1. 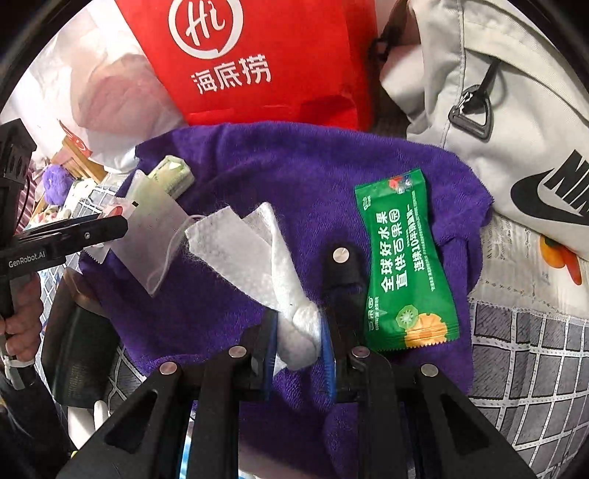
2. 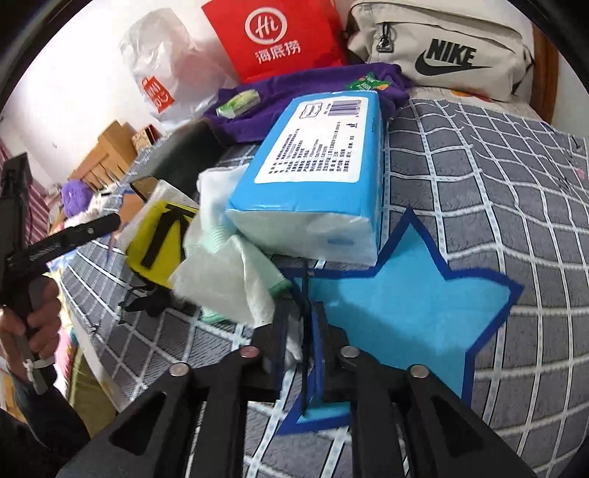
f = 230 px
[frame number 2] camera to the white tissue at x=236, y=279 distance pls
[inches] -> About 5.1 inches.
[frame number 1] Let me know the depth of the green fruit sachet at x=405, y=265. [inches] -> About 4.6 inches.
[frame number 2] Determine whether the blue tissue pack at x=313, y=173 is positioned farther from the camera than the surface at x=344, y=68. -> No.
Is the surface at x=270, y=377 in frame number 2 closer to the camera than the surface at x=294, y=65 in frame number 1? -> Yes.
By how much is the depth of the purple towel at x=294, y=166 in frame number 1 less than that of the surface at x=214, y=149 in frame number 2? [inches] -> 3.4 inches.
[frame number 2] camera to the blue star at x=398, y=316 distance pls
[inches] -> About 4.7 inches.
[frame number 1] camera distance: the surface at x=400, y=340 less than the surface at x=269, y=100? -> Yes.
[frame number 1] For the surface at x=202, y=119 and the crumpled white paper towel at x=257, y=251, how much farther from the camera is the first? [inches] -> About 4.3 inches.
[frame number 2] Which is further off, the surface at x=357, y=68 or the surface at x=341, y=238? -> The surface at x=357, y=68.
